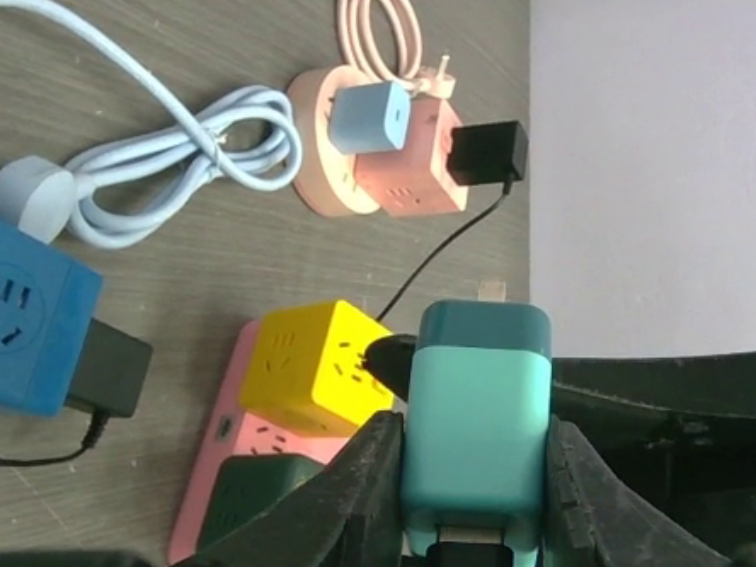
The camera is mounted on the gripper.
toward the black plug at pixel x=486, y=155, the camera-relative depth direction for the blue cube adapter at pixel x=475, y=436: farther
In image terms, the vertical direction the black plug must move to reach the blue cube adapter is down.
